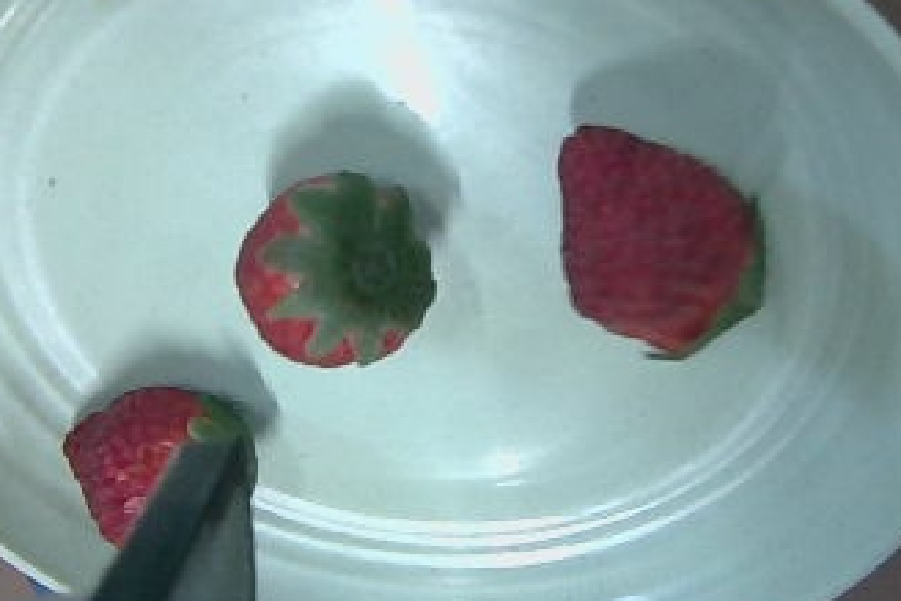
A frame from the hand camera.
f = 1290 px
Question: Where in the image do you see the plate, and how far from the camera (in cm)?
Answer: column 28, row 97, 20.3 cm

